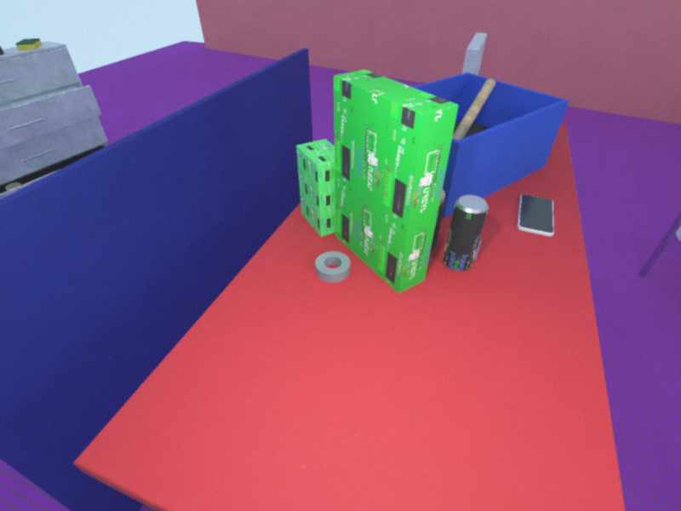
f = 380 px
- whether the can at [465, 232] is farther from the viewer than the box at [389, 172]
A) Yes
B) No
- A) Yes
- Please tell me the depth of the phone at [535, 215] as seen from the camera.
A) 82.4 centimeters
B) 11.9 centimeters
C) 22.7 centimeters
D) 43.2 centimeters
- A) 82.4 centimeters
- Where along the depth axis is the surface at [30, 242], counting from the camera?
A) 65.1 centimeters
B) 119.1 centimeters
- A) 65.1 centimeters
- If I'm looking through this camera, how far away is the surface at [359, 433]?
A) 47.6 centimeters
B) 91.1 centimeters
C) 24.9 centimeters
- A) 47.6 centimeters
- What is the distance between the phone at [535, 215] and the box at [389, 172], measured point to point?
A) 44.1 centimeters
B) 22.4 centimeters
- A) 44.1 centimeters
- From the camera, how far is the surface at [530, 106]?
A) 271.0 centimeters
B) 192.7 centimeters
C) 97.4 centimeters
D) 137.0 centimeters
- C) 97.4 centimeters
- Taking depth into account, what's the distance between the surface at [573, 214] and the can at [465, 232]?
A) 58.1 centimeters
B) 36.8 centimeters
- B) 36.8 centimeters
